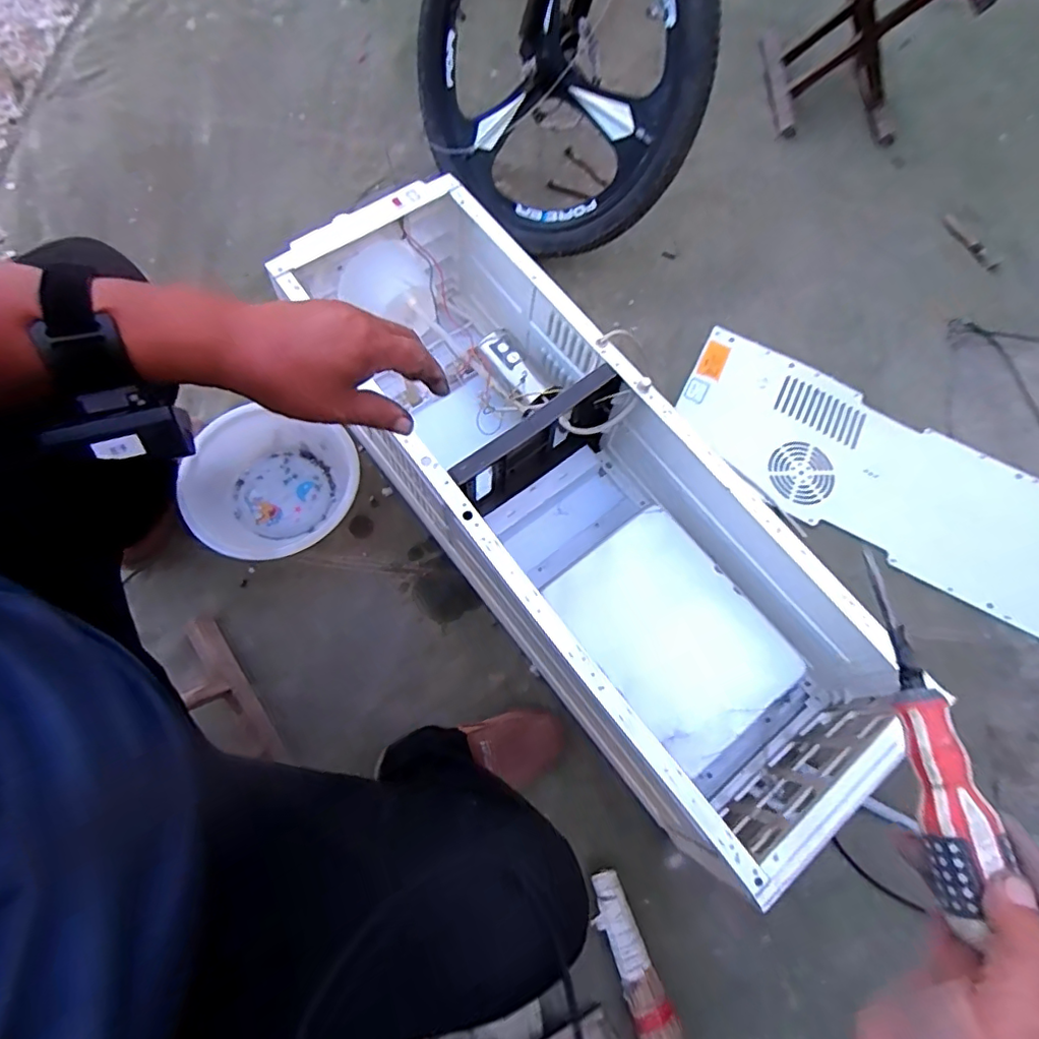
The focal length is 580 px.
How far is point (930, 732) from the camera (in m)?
0.281
